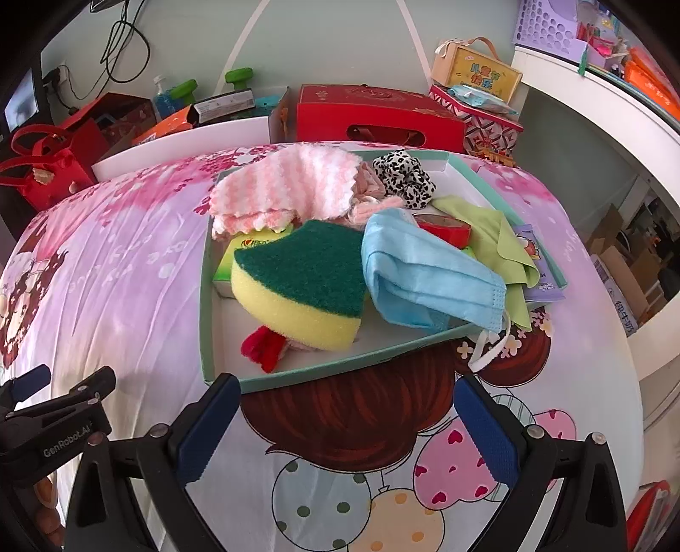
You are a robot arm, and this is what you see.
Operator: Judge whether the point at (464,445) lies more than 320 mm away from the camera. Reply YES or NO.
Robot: NO
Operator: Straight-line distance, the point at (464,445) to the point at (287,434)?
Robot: approximately 107 mm
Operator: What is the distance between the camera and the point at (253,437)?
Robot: approximately 131 mm
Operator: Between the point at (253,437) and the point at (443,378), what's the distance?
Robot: approximately 124 mm
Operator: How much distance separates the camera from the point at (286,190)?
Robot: approximately 192 mm
